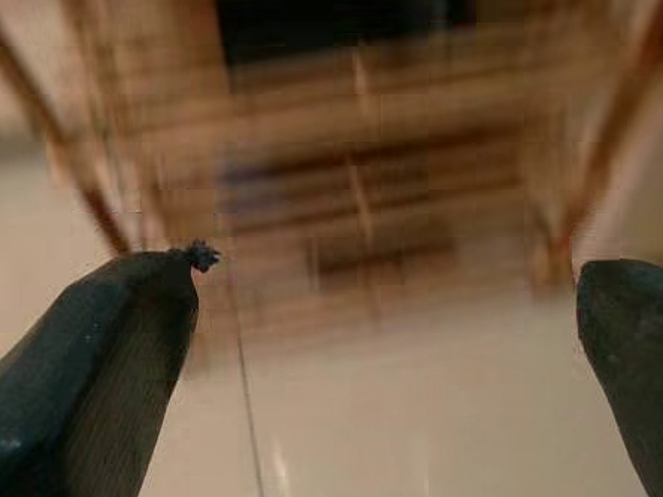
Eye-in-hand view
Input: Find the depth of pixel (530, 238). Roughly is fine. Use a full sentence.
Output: The camera sees pixel (530, 238) at a depth of 0.95 m.
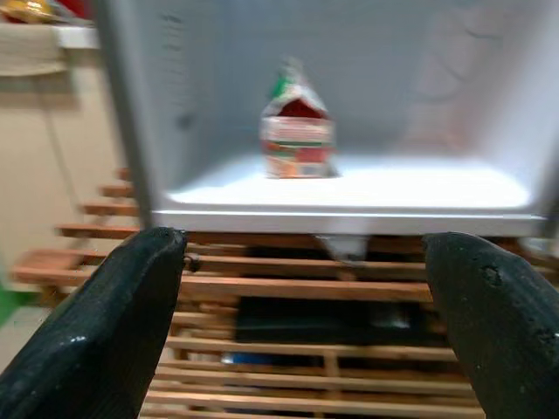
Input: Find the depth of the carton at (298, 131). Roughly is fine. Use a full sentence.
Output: The camera sees the carton at (298, 131) at a depth of 0.34 m.
